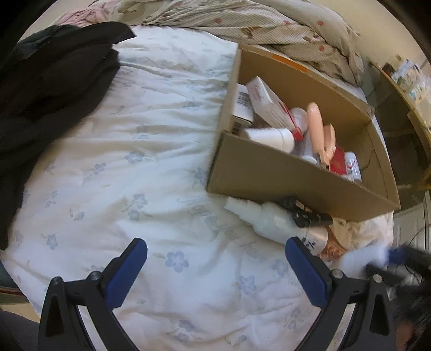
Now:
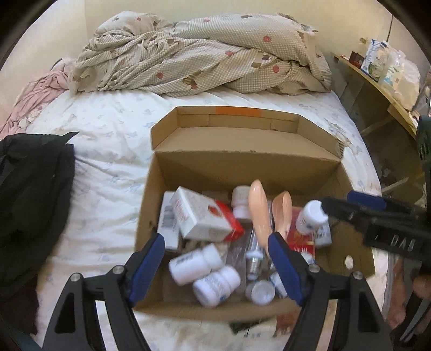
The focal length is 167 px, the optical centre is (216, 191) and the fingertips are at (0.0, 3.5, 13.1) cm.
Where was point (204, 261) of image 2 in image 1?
[280, 134]
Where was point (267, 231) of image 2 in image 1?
[322, 142]
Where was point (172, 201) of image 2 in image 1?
[248, 87]
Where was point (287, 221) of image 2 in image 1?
[333, 145]
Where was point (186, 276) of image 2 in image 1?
[262, 140]
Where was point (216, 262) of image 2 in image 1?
[289, 140]
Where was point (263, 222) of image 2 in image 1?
[320, 131]
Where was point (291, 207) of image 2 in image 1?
[335, 137]
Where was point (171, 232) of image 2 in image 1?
[247, 109]
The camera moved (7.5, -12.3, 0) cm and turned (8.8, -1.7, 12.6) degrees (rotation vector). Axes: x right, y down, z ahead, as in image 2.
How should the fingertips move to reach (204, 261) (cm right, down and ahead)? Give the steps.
Match in image 1: (280, 134)
Lens distortion: too large to triangulate
Depth by eye ≈ 16.8 cm
Right of the camera ≈ -1.3 cm
Down from the camera ≈ 7.4 cm
From the fingertips = (right, down, depth) − fingertips = (-1.3, 7.4, 16.8) − (0.0, 3.5, 13.1) = (-1.3, 3.9, 3.7) cm
If I closed now, would that point be between the fingertips? no
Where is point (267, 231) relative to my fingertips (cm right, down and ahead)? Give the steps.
Match in image 1: (322, 142)
Lens distortion: too large to triangulate
Depth by eye ≈ 19.6 cm
Right of the camera ≈ 6.4 cm
Down from the camera ≈ 4.9 cm
From the fingertips = (right, down, depth) − fingertips = (6.4, 4.9, 19.6) − (0.0, 3.5, 13.1) = (6.4, 1.4, 6.5) cm
If I closed now, would that point be between the fingertips? no
